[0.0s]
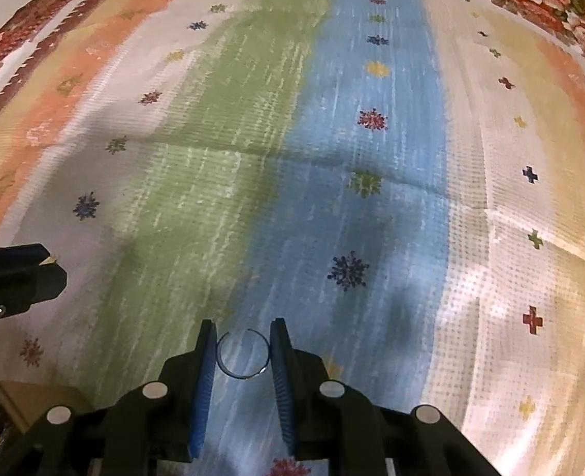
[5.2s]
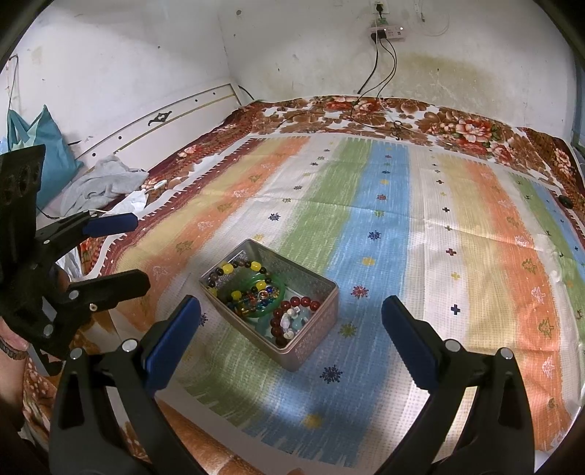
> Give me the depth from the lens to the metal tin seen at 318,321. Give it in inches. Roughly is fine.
8 in.
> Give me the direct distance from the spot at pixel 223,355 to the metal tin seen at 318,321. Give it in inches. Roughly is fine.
5 in.
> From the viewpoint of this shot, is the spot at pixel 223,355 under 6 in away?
No.
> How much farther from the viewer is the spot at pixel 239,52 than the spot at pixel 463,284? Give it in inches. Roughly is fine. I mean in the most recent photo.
31 in.
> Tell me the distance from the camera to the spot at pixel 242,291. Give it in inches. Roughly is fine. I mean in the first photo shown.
7 in.
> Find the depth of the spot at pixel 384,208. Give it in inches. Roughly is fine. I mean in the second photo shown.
16 in.
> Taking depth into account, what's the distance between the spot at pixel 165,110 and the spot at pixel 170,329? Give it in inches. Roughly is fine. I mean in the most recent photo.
47 in.
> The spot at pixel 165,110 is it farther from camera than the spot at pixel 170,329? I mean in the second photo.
Yes.
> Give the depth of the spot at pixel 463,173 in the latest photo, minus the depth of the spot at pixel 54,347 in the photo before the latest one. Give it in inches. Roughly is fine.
13 in.
